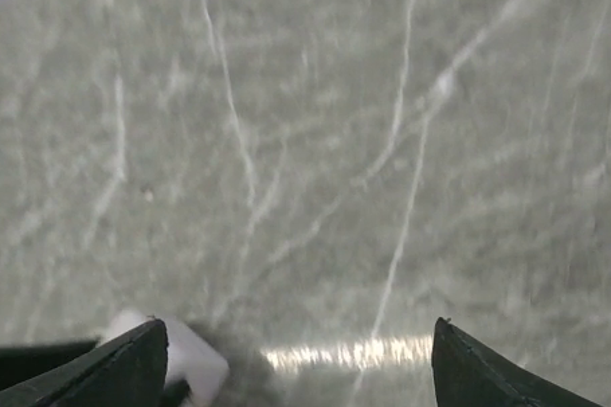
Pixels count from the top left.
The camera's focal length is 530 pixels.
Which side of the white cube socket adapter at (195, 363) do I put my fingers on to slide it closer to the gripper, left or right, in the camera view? left
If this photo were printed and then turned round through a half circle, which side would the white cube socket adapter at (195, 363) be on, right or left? right
